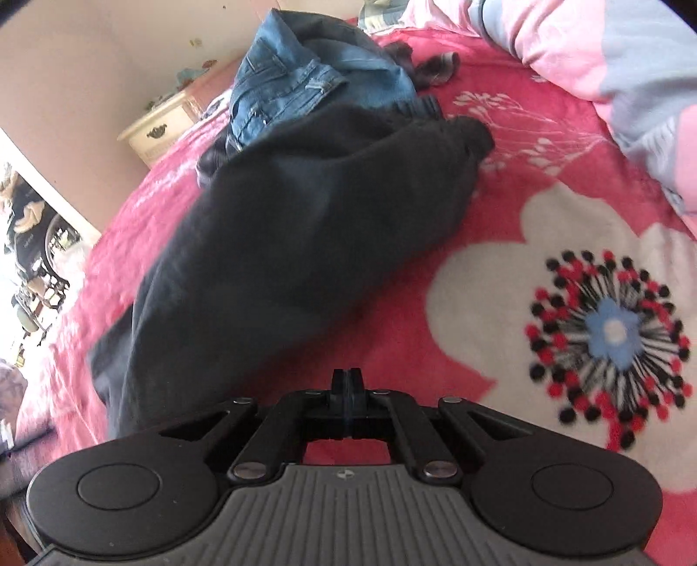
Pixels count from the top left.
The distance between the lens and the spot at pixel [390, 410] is 9 centimeters.
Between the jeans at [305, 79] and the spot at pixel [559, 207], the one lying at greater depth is the jeans at [305, 79].
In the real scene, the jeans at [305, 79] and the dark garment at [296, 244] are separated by 28 centimeters, point to point.
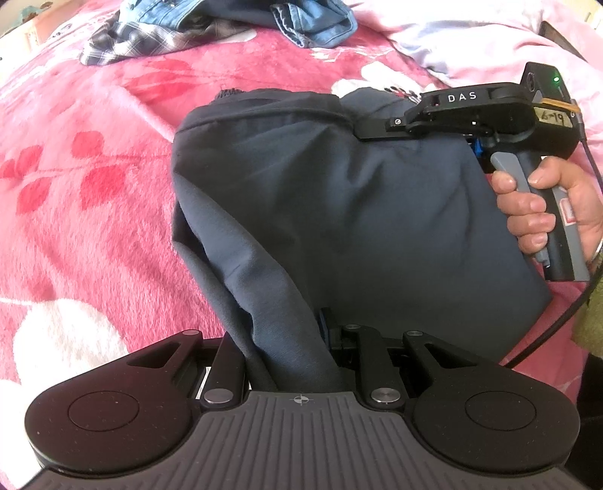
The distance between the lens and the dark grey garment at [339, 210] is 17 centimeters.
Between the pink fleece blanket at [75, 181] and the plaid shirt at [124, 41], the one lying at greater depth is the plaid shirt.
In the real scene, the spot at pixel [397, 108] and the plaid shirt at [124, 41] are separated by 38 centimeters, point to point.
